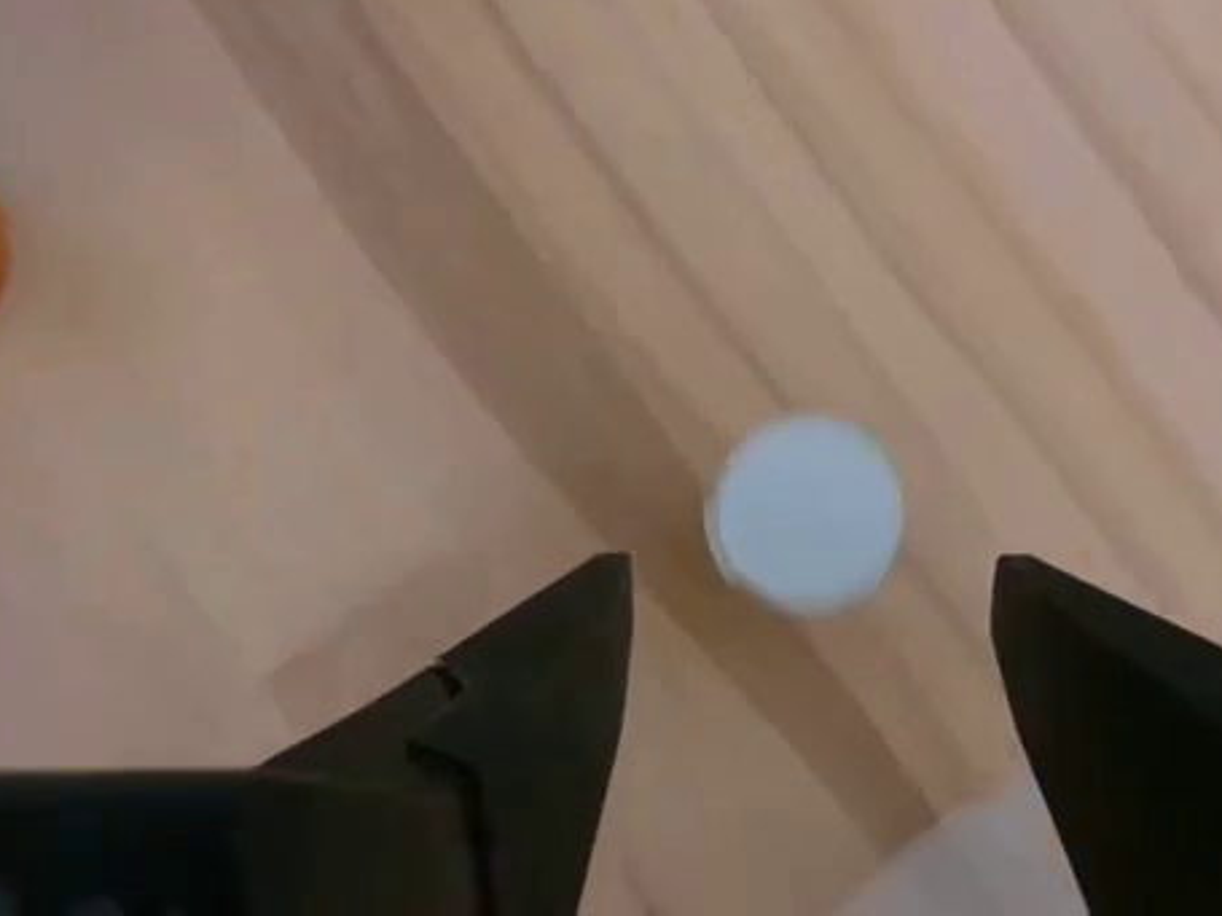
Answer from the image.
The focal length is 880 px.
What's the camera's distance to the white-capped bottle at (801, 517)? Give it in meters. I'd say 0.117m.
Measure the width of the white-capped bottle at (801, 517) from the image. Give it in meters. Something like 0.027m.
